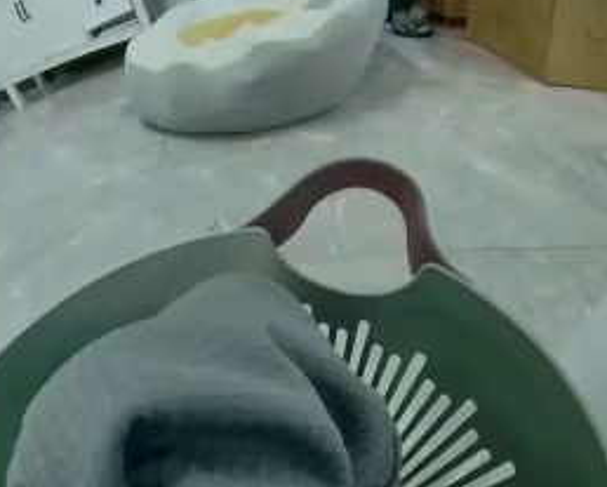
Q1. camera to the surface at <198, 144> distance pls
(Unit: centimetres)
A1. 95.4 centimetres

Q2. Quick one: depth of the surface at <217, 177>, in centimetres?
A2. 81.9 centimetres

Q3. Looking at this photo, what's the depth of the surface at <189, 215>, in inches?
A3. 28.3 inches

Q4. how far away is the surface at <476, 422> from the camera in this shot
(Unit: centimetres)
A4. 17.9 centimetres

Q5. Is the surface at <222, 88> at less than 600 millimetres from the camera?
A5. no

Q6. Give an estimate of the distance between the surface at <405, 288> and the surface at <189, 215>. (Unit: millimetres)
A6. 599 millimetres

